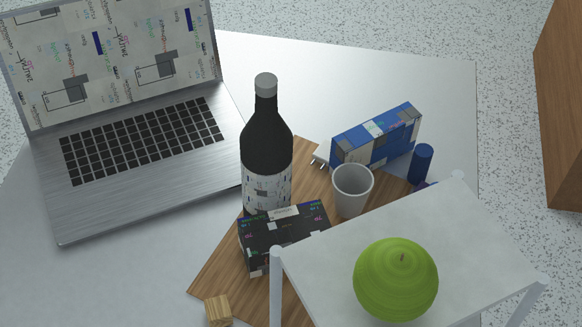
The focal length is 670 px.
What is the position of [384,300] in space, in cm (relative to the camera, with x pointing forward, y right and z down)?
(61.5, 8.6, 12.5)

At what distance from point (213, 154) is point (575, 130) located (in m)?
1.228

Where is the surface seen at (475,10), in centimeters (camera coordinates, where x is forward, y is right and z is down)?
(267.9, 73.2, -61.1)

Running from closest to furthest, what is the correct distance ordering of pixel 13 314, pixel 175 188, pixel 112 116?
pixel 13 314 < pixel 175 188 < pixel 112 116

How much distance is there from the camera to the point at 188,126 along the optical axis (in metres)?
1.187

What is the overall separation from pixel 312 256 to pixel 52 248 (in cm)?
51.9

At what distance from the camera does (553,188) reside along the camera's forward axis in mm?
2057

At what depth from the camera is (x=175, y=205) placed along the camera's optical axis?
1084 millimetres

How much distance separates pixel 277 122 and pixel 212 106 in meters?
0.340

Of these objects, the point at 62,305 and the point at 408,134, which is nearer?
the point at 62,305

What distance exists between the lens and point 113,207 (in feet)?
3.538

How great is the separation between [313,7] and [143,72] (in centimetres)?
158.3

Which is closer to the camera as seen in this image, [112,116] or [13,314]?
[13,314]

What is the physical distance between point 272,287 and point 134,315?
1.019 feet

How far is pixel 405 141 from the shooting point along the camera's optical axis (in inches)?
45.13

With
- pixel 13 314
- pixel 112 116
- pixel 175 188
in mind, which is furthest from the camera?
pixel 112 116

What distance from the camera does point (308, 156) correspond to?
3.833ft

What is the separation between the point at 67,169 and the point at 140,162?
0.396 feet

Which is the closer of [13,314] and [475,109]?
[13,314]

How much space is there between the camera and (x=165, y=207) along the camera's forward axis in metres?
1.081

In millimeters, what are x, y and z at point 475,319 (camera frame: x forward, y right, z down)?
(989, 270, 229)

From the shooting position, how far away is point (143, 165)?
113.2 cm

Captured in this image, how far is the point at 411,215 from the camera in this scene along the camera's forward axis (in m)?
0.743
